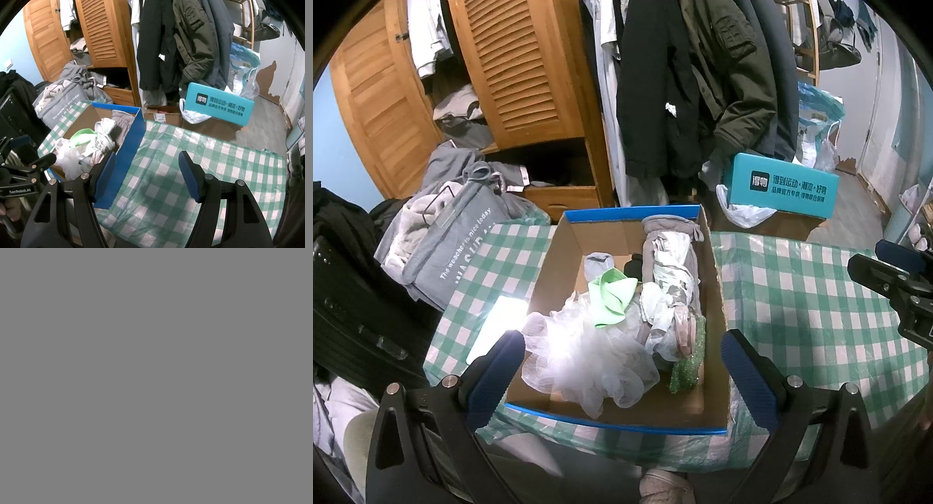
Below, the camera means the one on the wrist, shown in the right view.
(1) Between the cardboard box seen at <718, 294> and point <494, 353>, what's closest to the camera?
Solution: point <494, 353>
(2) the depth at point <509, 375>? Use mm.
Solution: 83
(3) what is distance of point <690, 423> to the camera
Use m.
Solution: 0.249
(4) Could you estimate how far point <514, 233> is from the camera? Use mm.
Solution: 524
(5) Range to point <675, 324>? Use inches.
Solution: 8.8
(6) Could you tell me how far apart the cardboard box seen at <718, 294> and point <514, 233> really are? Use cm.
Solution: 46.8
